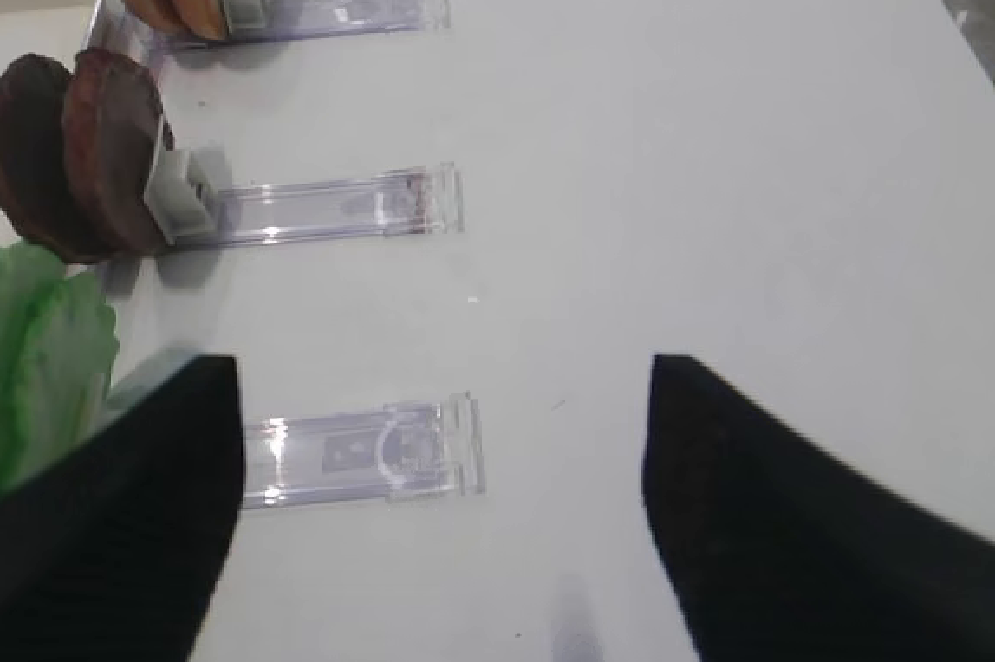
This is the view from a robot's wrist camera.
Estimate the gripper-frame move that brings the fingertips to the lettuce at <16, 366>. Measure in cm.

12.6 centimetres to the left / 6.1 centimetres down / 11.7 centimetres forward.

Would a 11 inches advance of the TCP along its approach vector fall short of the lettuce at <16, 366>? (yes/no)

No.

